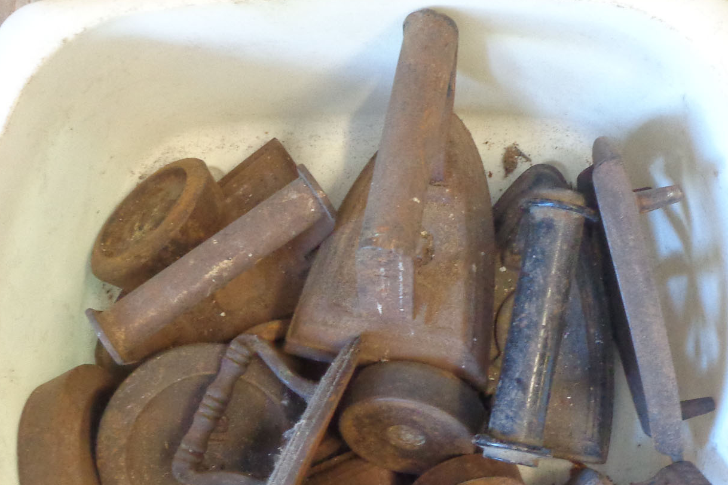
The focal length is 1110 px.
(1) Could you estimate how far the dark metal cylindrical tube at <535, 330> is from the camera?
Solution: 443 mm
(2) What's the camera depth reading for the grey metal object at <638, 300>?
Solution: 416 mm
(3) What would the dark metal cylindrical tube at <535, 330> measure tip to tip?
Solution: 110 mm
